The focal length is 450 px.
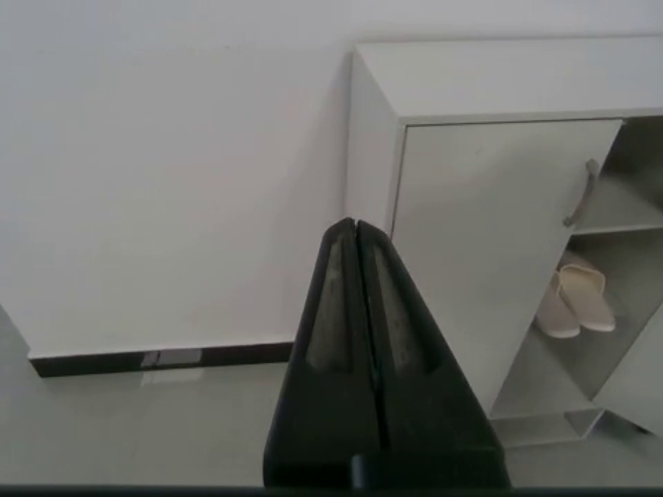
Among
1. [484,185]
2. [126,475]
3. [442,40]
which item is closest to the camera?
[484,185]

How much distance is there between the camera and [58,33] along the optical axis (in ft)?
2.01

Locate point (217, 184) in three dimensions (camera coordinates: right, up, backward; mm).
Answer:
(-202, 113, -793)

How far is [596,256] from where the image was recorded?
2.898ft

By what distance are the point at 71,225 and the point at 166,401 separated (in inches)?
19.19

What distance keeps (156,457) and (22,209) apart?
591 mm

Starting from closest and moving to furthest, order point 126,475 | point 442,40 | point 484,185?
point 484,185, point 442,40, point 126,475

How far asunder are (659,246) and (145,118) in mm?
845

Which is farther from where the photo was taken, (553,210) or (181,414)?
(181,414)

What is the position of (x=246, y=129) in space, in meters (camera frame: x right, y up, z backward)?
(-0.139, 0.195, -0.735)

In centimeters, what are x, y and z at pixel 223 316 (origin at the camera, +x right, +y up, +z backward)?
(-24.7, -15.6, -101.7)

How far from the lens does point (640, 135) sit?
760mm

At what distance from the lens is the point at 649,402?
840 millimetres

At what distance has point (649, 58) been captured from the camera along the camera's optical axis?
621 millimetres

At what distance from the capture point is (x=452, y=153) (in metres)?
0.50

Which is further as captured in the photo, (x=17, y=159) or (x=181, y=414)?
(x=181, y=414)

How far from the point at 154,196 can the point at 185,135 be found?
13.7 cm

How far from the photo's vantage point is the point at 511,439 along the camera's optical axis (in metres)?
1.00

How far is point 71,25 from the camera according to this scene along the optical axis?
1.995 feet

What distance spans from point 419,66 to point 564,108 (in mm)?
183

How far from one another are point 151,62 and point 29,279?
1.739 ft

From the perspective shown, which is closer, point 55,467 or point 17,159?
point 17,159

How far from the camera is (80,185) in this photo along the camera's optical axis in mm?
764
